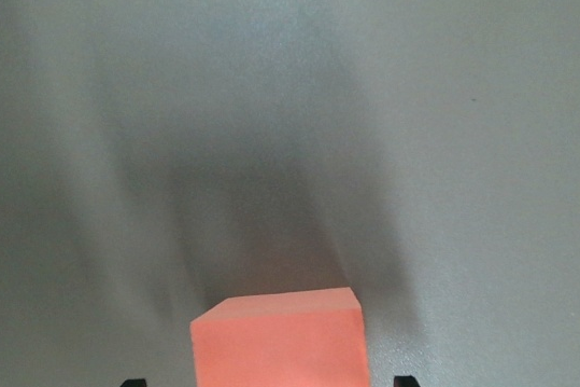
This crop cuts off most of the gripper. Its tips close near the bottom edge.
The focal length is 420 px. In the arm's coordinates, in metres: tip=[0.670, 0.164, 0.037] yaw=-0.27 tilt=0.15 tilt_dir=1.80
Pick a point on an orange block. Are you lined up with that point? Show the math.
Orange block: pixel (285, 384)
Where the gripper would land: (272, 384)
Offset right in the image ≈ 0.007 m
Offset up in the image ≈ 0.006 m
Image right, in the arm's axes = (cos(yaw), sin(yaw)) = (cos(-0.27), sin(-0.27)) = (0.964, -0.267)
Image up, in the arm's axes = (-sin(yaw), cos(yaw)) = (0.267, 0.964)
Move = offset right * image right + offset up * image up = 0.007 * (0.964, -0.267) + 0.006 * (0.267, 0.964) = (0.008, 0.004) m
New position = tip + move = (0.670, 0.164) + (0.008, 0.004) = (0.678, 0.168) m
Length of the move = sqrt(0.008^2 + 0.004^2) = 0.009 m
Lined up (within 0.02 m)? 0.009 < 0.02, so yes
